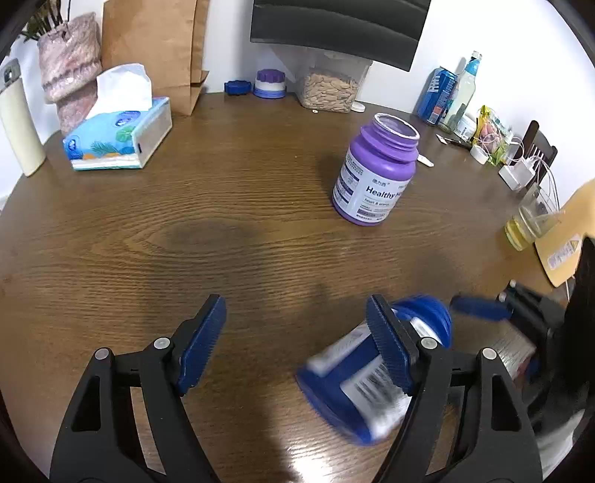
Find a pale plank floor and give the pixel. I don't see a pale plank floor.
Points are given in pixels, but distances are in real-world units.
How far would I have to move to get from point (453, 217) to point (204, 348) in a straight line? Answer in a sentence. Measured point to point, point (453, 217) and point (204, 348) are 32.0 centimeters apart.
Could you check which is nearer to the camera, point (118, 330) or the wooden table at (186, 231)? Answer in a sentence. Looking at point (118, 330) and the wooden table at (186, 231), what sits nearer the lens is point (118, 330).
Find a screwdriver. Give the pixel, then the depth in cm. I don't see a screwdriver.
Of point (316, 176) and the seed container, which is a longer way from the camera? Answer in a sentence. Checking point (316, 176) against the seed container, the farther from the camera turns out to be the seed container.
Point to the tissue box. (119, 137)
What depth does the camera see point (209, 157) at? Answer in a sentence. By my estimate, point (209, 157) is 24.1 centimeters from the camera.
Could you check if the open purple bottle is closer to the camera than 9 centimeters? no
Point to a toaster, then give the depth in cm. I don't see a toaster.
